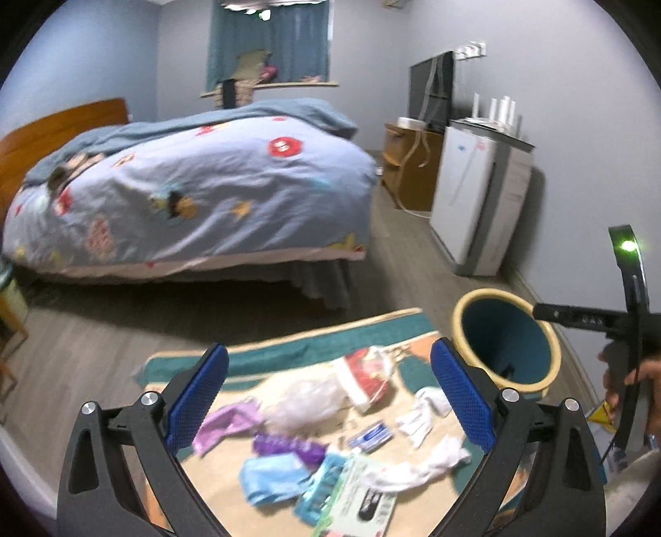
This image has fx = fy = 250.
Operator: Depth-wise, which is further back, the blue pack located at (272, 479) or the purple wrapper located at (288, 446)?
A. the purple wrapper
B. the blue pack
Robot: A
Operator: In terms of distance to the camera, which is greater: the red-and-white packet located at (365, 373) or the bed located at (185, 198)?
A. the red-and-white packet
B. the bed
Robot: B
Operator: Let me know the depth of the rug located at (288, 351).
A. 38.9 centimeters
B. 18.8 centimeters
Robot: A
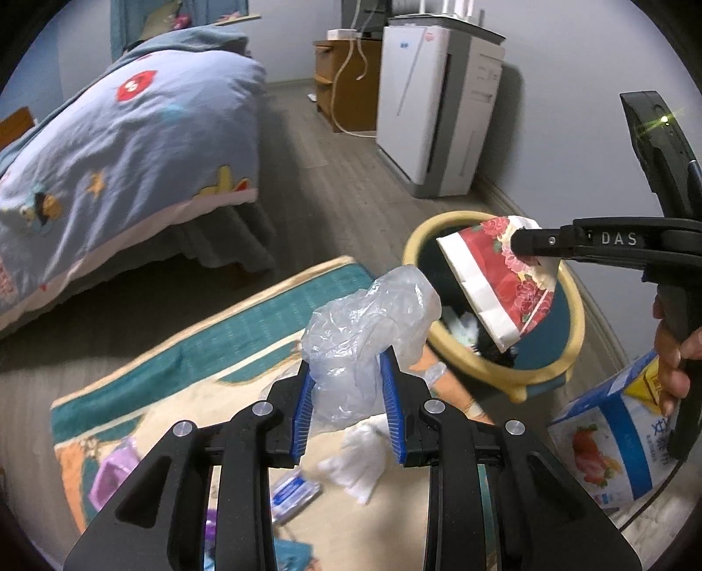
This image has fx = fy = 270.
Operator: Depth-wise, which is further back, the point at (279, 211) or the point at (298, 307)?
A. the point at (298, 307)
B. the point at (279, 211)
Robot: B
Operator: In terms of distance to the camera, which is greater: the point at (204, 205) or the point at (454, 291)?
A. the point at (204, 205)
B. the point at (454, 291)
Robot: B
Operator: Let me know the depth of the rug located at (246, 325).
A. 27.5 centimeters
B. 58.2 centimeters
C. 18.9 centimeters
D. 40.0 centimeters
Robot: A
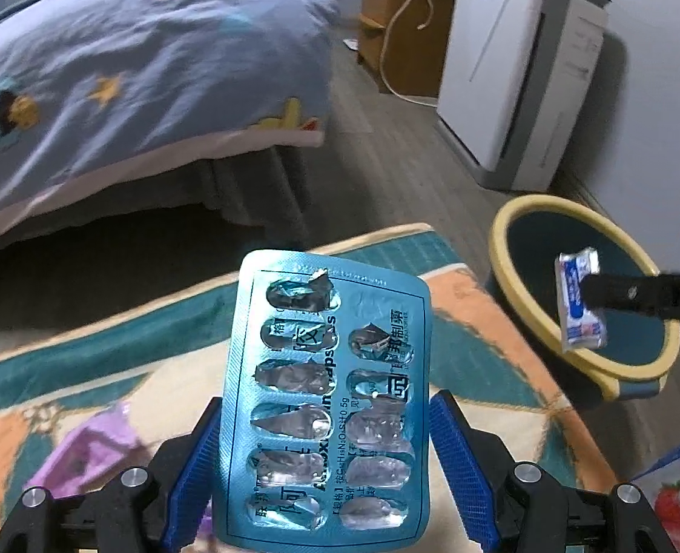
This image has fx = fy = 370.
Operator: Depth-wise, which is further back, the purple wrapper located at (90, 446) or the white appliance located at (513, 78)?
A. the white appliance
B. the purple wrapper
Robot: A
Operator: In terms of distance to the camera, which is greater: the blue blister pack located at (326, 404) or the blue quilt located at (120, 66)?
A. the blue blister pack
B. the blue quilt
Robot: B
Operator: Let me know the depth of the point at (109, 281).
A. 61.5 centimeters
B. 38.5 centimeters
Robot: A
